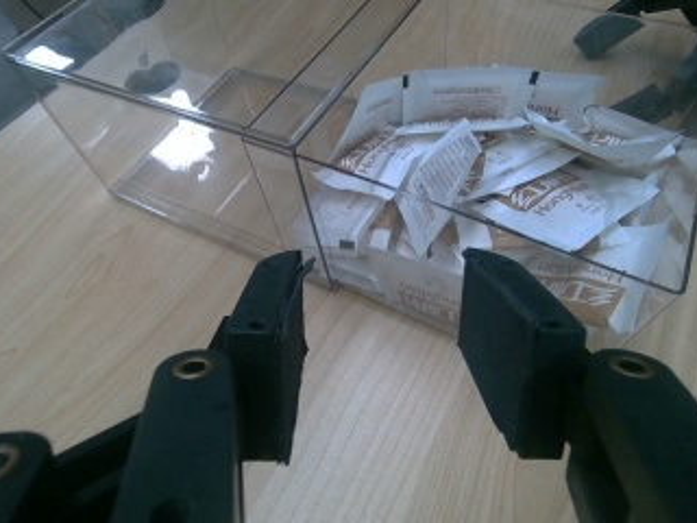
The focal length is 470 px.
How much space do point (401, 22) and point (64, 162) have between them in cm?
28.3

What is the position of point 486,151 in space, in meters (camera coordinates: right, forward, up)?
(0.068, 0.234, 0.054)

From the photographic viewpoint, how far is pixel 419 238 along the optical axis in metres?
0.207

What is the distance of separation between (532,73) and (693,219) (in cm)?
12.1

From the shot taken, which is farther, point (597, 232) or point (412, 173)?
point (412, 173)

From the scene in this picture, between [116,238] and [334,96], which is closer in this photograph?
[334,96]

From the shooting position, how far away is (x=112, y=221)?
318 mm

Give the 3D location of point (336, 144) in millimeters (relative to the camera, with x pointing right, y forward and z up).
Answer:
(-6, 251, 62)

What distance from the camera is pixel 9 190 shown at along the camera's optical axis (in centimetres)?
34.6

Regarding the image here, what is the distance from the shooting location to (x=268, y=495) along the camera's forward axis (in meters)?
0.212

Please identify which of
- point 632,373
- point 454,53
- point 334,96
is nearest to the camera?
point 632,373

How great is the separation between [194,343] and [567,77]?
0.789 ft

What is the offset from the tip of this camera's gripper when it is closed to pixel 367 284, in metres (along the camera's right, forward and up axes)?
(0.003, 0.133, -0.004)

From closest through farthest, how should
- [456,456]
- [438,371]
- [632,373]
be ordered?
[632,373] < [456,456] < [438,371]

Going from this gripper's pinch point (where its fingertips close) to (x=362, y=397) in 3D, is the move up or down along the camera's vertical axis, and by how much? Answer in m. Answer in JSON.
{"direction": "down", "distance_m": 0.060}

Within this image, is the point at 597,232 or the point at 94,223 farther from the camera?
the point at 94,223

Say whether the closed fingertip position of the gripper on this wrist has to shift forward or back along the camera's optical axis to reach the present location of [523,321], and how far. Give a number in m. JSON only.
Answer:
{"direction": "back", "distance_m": 0.037}

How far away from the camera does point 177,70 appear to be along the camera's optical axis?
0.348 meters

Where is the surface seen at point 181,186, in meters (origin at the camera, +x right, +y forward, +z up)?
(-0.092, 0.260, 0.042)

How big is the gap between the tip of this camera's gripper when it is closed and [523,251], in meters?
0.112

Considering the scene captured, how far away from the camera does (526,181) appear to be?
220mm

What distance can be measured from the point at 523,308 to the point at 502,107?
0.214 metres

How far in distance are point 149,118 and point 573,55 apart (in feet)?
0.712

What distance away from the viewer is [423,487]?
0.684 feet

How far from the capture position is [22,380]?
257 mm

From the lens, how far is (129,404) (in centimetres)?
24.3

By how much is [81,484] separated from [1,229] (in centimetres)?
33.8
